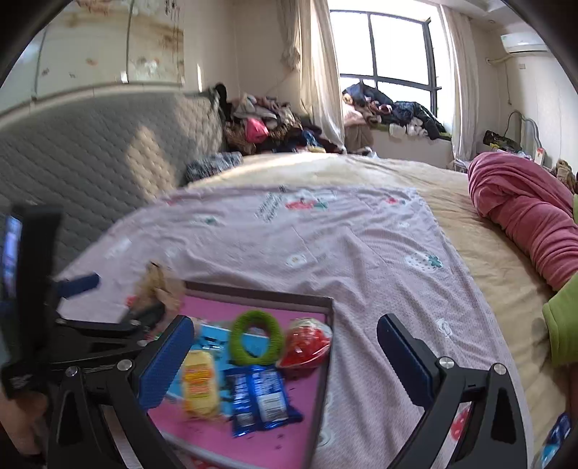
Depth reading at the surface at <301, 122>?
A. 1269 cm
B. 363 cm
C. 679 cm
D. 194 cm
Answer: D. 194 cm
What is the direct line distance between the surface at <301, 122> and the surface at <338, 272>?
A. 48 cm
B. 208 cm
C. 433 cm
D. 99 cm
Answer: B. 208 cm
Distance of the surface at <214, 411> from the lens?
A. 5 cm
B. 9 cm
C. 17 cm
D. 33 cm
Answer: C. 17 cm
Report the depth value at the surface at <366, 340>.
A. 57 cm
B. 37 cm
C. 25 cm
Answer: C. 25 cm
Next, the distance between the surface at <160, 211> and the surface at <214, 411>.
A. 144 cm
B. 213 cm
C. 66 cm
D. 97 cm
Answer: C. 66 cm
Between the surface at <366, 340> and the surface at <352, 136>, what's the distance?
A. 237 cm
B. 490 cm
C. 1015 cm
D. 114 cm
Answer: A. 237 cm
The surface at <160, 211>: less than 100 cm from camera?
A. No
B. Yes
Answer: B. Yes
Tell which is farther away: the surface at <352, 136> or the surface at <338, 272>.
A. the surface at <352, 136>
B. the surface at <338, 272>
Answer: A. the surface at <352, 136>
